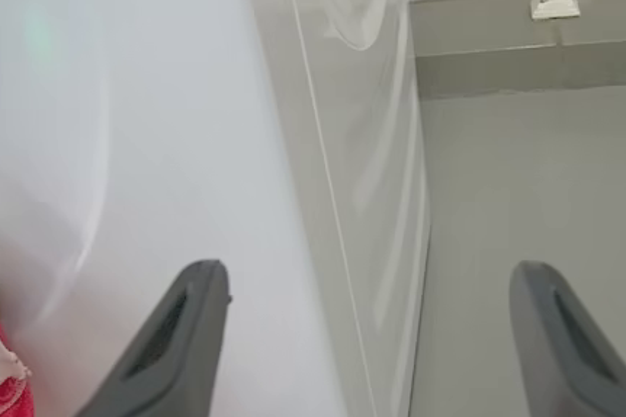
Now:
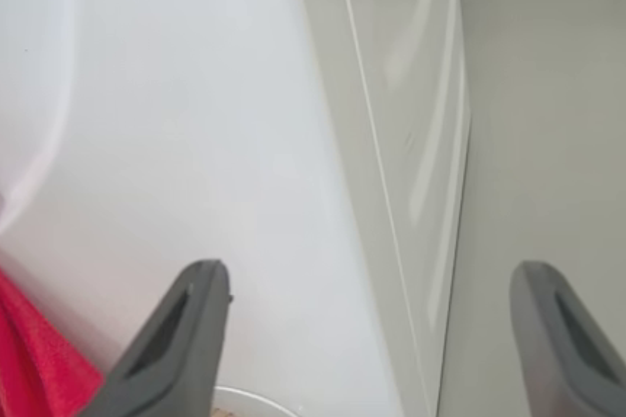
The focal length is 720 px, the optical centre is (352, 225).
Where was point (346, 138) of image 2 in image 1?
[321, 262]
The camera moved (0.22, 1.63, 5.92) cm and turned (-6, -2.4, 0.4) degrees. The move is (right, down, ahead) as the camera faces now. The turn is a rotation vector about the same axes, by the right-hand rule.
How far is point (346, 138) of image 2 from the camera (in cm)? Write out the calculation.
Match in image 1: (321, 262)
Lens distortion: small
Corrected for the turn = (321, 262) rotated by (6, 2.4, -0.4) degrees = (351, 187)
Disparity in y = 187 - 138 = 49 px
Pixels from centre = 187 - 225 = -38 px
Depth = (focal length · move down - pixels from centre · move ahead) / disparity = (720 · 1.63 - (-38) · 5.92) / 49 = (1173.6 - (-224.96)) / 49 = 1398.56 / 49 = 28.5 cm
